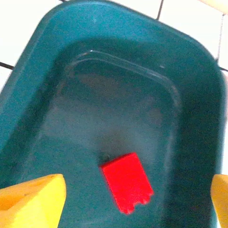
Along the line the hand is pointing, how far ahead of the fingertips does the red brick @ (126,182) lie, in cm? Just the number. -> 4.6
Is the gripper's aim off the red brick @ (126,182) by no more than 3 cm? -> No.
